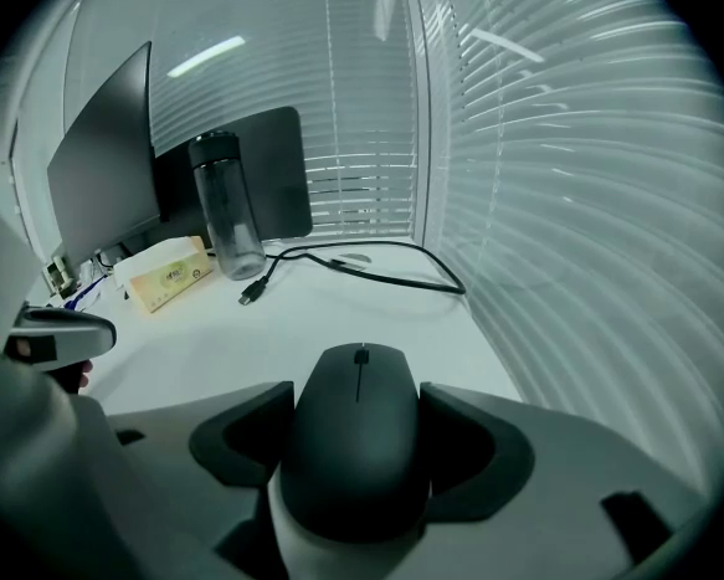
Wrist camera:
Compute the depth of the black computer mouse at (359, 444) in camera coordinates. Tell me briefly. Somewhere near 5.8 cm.
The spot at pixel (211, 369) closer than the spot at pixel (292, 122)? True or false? True
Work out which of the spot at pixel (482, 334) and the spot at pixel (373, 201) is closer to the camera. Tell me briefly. The nearer one is the spot at pixel (482, 334).
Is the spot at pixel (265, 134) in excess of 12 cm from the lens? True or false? True
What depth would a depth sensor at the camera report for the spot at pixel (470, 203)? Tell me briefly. I'd say 25.2 cm.
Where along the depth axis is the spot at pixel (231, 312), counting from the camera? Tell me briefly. Maybe 18.2 cm.
